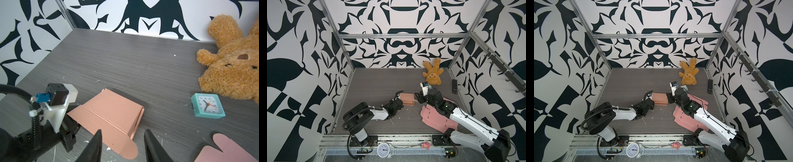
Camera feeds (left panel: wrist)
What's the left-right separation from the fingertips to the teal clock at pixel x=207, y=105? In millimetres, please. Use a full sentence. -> In the left-right direction, the teal clock at pixel x=207, y=105 is displaced from the claw by 238 millimetres right.
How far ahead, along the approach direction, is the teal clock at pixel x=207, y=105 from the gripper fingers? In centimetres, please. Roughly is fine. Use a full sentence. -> Only counting the approach direction, the teal clock at pixel x=207, y=105 is forward of the fingertip plane by 14 centimetres.
